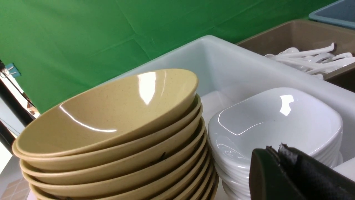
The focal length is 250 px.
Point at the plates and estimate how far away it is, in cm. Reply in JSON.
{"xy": [277, 122], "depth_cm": 30.2}
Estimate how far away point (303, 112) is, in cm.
28.1
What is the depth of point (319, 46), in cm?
61.7
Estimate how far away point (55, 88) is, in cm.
63.1
